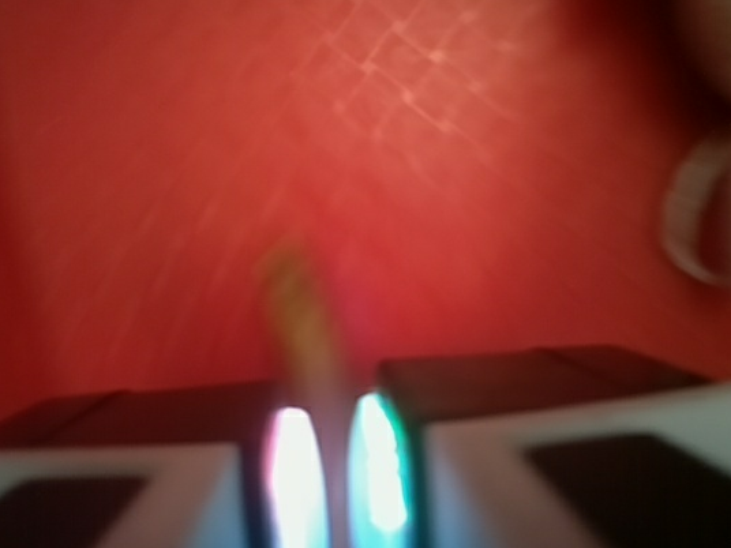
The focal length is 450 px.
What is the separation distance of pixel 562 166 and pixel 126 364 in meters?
0.101

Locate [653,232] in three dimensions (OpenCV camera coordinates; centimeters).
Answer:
(5.9, -0.8, 9.2)

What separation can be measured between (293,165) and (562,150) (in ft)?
0.175

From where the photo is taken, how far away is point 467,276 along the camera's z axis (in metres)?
0.093

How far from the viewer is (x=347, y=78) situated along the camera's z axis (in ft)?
0.285

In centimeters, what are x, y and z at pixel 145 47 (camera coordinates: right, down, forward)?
(-4.4, -4.6, 8.5)

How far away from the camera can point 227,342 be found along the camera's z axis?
0.094 meters

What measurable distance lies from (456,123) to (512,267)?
3.1 cm

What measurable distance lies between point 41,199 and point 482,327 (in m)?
0.098

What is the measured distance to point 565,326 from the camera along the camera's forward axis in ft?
0.312

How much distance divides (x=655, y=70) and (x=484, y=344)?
0.211 feet

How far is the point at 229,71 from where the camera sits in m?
0.086

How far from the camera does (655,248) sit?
0.093 meters

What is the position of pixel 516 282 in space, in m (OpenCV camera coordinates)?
(0.031, 0.002, 0.094)

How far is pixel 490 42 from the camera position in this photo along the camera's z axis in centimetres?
8.6

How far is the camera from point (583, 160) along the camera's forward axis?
9.0 centimetres

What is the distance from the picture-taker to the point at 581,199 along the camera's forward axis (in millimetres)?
91
